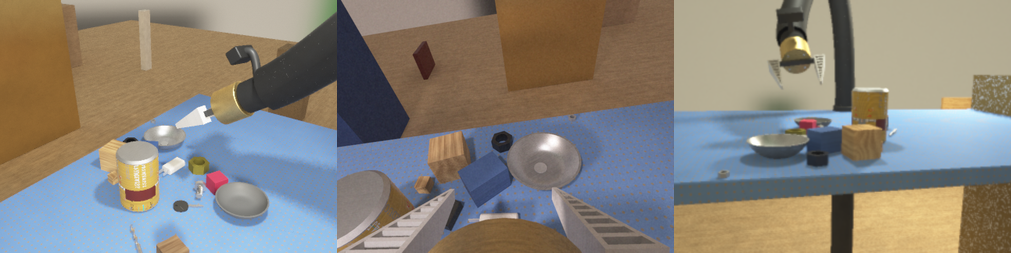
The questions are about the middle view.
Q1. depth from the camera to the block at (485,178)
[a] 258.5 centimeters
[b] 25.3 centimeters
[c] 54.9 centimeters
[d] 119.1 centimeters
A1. [b] 25.3 centimeters

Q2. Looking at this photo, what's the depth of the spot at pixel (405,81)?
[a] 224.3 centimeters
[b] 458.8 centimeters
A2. [a] 224.3 centimeters

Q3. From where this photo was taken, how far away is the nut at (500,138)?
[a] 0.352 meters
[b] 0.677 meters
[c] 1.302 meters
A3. [a] 0.352 meters

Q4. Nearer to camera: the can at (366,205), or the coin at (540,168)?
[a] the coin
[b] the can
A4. [b] the can

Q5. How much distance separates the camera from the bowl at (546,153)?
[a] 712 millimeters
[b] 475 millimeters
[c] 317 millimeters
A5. [c] 317 millimeters

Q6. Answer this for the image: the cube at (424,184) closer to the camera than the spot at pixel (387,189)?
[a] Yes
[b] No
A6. [b] No

